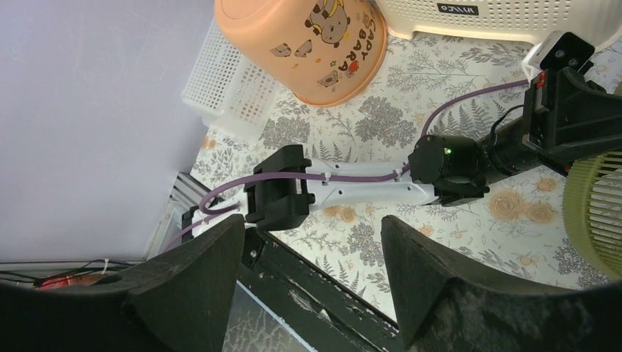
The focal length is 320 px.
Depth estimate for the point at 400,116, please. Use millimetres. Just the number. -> 567
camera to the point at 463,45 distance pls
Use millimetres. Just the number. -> 528
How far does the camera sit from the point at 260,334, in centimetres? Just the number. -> 64.3
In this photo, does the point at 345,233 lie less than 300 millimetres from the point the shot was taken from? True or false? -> False.
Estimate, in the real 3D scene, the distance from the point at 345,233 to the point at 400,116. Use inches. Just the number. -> 9.1
